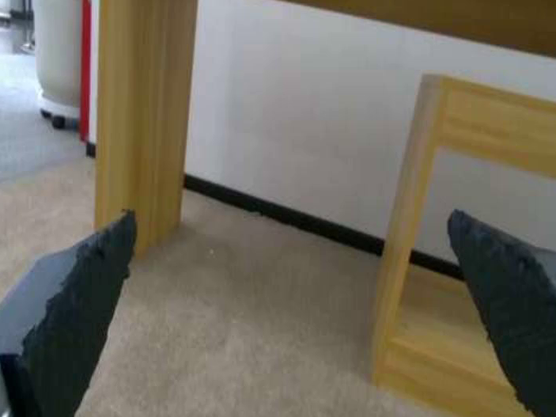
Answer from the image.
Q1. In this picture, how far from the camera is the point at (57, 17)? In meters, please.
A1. Approx. 1.68 m

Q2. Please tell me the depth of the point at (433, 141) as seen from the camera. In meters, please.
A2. Approx. 0.68 m

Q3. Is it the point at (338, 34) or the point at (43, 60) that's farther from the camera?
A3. The point at (43, 60)

